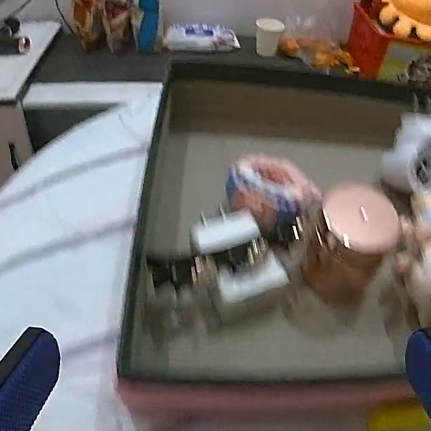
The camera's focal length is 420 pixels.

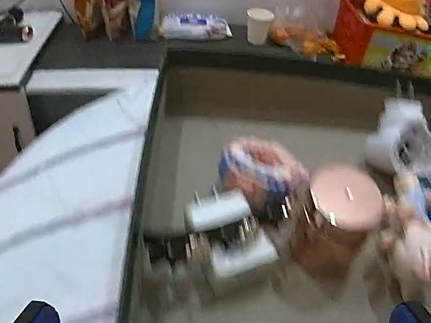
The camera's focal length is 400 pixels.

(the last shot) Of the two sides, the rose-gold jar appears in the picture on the right.
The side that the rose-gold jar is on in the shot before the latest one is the right.
